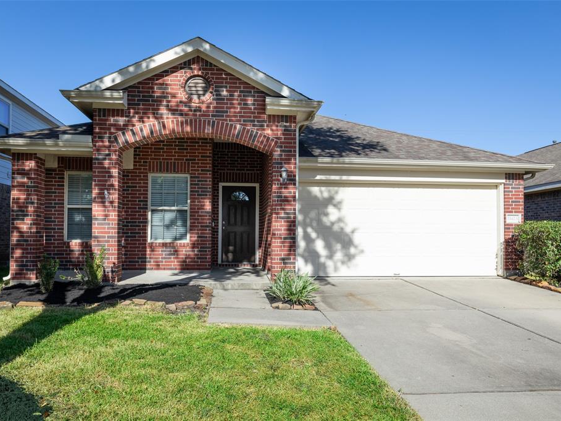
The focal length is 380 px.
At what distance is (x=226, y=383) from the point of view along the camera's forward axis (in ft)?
11.6

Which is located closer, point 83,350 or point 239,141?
point 83,350

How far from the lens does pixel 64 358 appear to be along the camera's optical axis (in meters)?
3.97

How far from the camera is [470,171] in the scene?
995cm

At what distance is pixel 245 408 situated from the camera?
310 cm

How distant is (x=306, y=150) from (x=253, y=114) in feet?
6.43

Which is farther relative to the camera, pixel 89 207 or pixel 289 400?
pixel 89 207

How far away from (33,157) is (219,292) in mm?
5145

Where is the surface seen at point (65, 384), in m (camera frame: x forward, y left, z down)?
(3.40, 1.93, 1.56)

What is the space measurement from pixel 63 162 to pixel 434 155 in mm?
9341

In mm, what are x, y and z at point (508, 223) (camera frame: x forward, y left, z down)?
(10023, -5870, 325)

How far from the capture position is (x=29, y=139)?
8109mm

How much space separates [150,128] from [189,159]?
1.73m

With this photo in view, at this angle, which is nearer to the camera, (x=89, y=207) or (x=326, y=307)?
(x=326, y=307)

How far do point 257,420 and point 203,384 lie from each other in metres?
0.73

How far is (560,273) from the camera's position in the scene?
8.99m

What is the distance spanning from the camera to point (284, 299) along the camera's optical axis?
6.80 metres

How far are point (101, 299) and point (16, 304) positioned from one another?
1.28 meters

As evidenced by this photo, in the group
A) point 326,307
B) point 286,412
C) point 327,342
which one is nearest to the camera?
point 286,412

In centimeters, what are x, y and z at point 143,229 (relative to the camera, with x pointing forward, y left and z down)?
(933, 336, 46)

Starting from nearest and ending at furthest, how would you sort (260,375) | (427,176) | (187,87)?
(260,375)
(187,87)
(427,176)

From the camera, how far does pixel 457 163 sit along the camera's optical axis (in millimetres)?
9615

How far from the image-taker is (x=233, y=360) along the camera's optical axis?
404 centimetres
